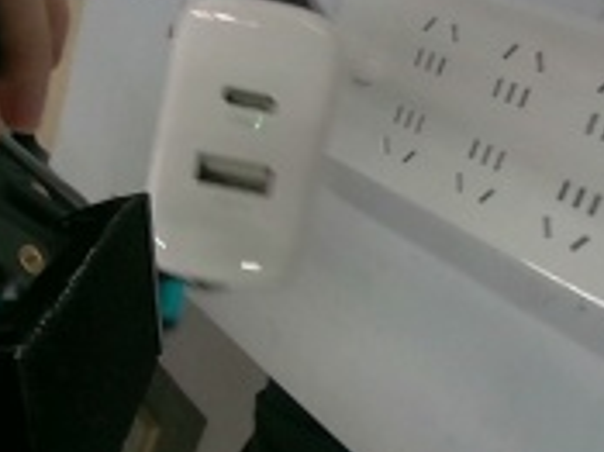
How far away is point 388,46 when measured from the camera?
1.058ft

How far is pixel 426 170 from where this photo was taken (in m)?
0.30

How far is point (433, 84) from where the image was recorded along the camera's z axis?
0.30 metres

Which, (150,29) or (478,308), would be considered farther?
(150,29)

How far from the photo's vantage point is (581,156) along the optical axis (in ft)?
0.84

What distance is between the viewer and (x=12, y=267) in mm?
159

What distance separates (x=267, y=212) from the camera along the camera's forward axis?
0.489 feet

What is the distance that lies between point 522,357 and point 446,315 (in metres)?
0.04

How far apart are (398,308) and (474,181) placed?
86 mm

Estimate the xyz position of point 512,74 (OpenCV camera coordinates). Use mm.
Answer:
(80, -57, 278)

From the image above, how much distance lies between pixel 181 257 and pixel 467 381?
202 mm

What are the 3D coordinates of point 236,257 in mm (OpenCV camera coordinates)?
(-13, 6, 152)

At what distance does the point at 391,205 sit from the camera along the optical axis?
354 millimetres

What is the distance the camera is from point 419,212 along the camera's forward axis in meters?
0.34

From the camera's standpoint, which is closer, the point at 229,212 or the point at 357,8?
the point at 229,212

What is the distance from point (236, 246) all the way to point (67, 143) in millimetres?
483

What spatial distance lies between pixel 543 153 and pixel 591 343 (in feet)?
0.25

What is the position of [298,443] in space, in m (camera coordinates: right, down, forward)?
(-0.002, 0.163, 0.571)

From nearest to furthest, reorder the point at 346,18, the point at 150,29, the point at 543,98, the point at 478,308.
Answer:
the point at 543,98
the point at 478,308
the point at 346,18
the point at 150,29

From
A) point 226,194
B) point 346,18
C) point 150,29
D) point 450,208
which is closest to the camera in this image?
point 226,194

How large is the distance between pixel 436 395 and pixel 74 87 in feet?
1.30

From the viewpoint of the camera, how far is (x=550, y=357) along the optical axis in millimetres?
294

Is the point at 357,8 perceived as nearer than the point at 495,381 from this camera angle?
No
